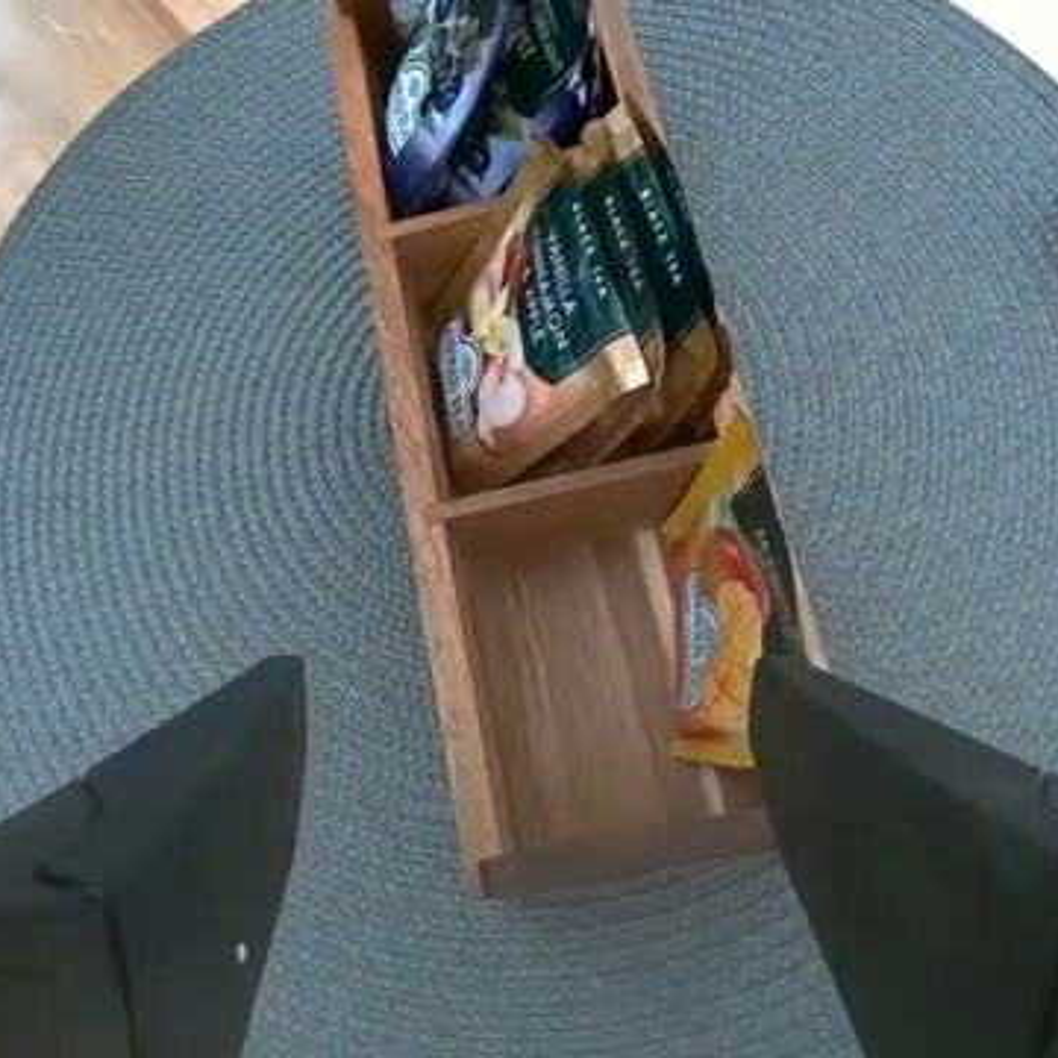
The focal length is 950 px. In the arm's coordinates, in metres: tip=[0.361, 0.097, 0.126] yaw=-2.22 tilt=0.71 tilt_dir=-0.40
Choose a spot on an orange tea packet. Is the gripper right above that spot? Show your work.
Orange tea packet: at (721, 533)
Where the gripper would land: (604, 781)
Gap right in the picture ≈ 0.029 m
Gap up in the picture ≈ 0.047 m
Picture right, in the arm's axes = (cos(yaw), sin(yaw)) = (cos(-2.22), sin(-2.22)) = (-0.605, -0.797)
Picture up, in the arm's axes = (-sin(yaw), cos(yaw)) = (0.797, -0.605)
Move = gap right × picture right + gap up × picture up = 0.029 × (-0.605, -0.797) + 0.047 × (0.797, -0.605) = (0.020, -0.052) m
Goal = tip + move = (0.361, 0.097) + (0.020, -0.052) = (0.381, 0.045) m
Distance to move = √(0.020² + (-0.052)²) = 0.056 m
Lined up (within 0.02 m)? 0.056 ≥ 0.02, so no
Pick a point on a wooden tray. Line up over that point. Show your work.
Wooden tray: at (583, 809)
Where the gripper would land: (604, 781)
Gap right in the picture ≈ -0.006 m
Gap up in the picture ≈ -0.007 m
Picture right, in the arm's axes = (cos(yaw), sin(yaw)) = (cos(-2.22), sin(-2.22)) = (-0.605, -0.797)
Picture up, in the arm's axes = (-sin(yaw), cos(yaw)) = (0.797, -0.605)
Move = gap right × picture right + gap up × picture up = -0.006 × (-0.605, -0.797) + (-0.007) × (0.797, -0.605) = (-0.002, 0.009) m
Goal = tip + move = (0.361, 0.097) + (-0.002, 0.009) = (0.359, 0.106) m
Distance to move = √((-0.002)² + 0.009²) = 0.009 m
Lined up to begin with (within 0.02 m)? 0.009 < 0.02, so yes
